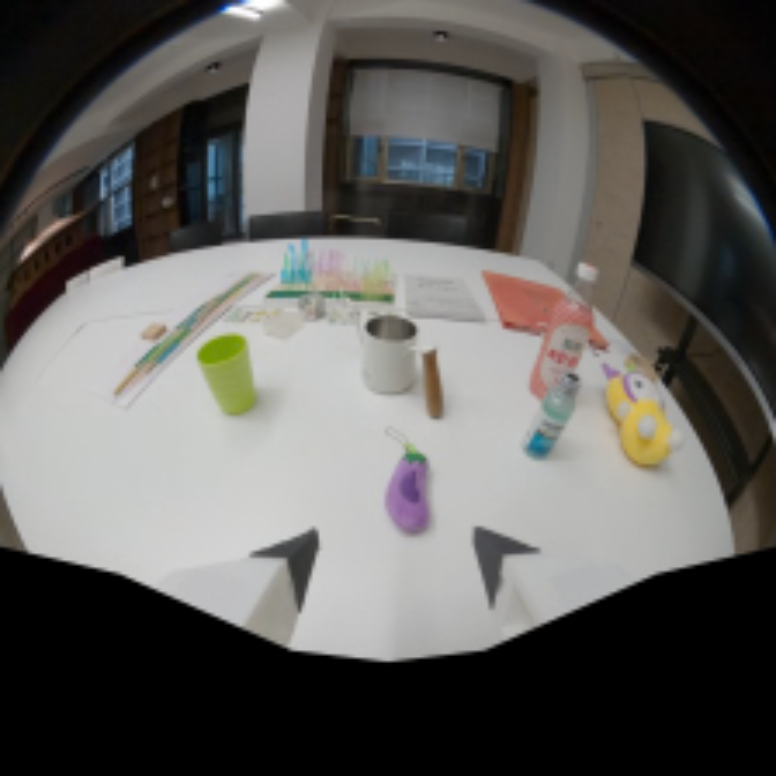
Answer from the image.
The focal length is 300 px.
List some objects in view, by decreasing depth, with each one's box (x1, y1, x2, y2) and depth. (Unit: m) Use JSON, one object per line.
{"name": "black chair", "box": [170, 222, 222, 253], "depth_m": 1.576}
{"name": "black chair", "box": [388, 211, 471, 246], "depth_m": 1.563}
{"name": "black chair", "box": [249, 211, 329, 239], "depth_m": 1.378}
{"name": "red cloth", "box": [482, 270, 610, 350], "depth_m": 0.703}
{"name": "gray paper booklet", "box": [405, 274, 485, 322], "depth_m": 0.680}
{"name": "small wooden block", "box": [142, 322, 166, 340], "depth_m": 0.512}
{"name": "green plastic cup", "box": [197, 333, 256, 416], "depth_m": 0.379}
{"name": "brown wooden stick", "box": [423, 350, 443, 419], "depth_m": 0.365}
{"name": "pink plastic bottle", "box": [530, 263, 599, 398], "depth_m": 0.349}
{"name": "small blue liquid bottle", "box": [523, 374, 582, 461], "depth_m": 0.300}
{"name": "purple eggplant toy", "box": [385, 430, 430, 534], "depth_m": 0.265}

